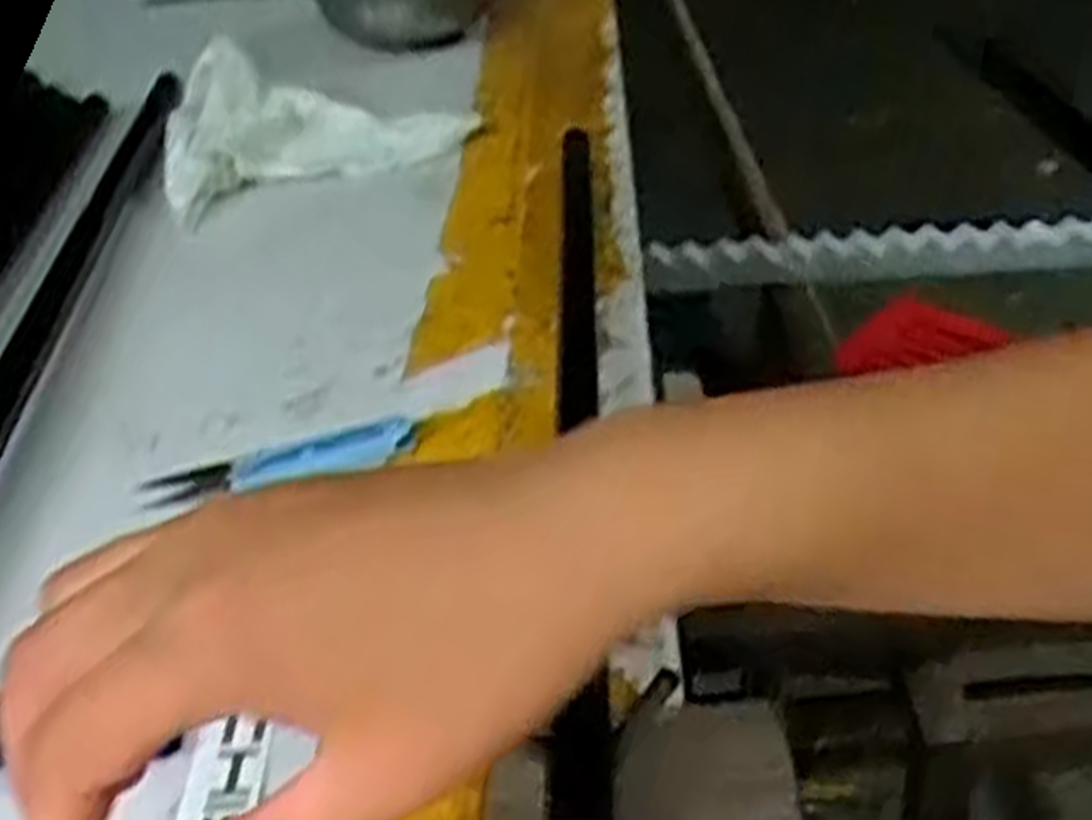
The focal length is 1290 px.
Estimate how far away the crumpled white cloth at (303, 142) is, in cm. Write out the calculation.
Opposite edges: (168, 206), (478, 116)
Physical size ~ 19.4 cm
Apparent size = sqrt((478 - 168)**2 + (206 - 116)**2) = 323 px
Distance from the camera = focal length * physical size / apparent size = 1290 * 19.4 / 323 = 77.5 cm
